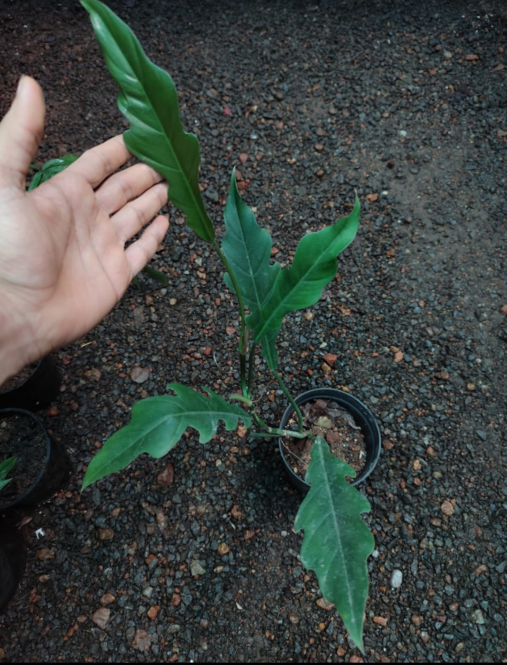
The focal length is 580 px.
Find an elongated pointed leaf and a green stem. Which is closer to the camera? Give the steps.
Elongated pointed leaf: pixel (336, 537), depth ≈ 55.4 cm
Green stem: pixel (241, 314), depth ≈ 61.5 cm
Depths: 55.4 < 61.5
Closer to the camera: elongated pointed leaf
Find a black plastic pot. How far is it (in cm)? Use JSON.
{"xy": [359, 421], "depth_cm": 77.1}
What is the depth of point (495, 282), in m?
0.909
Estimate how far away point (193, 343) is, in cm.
87.2
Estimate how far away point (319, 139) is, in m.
1.041
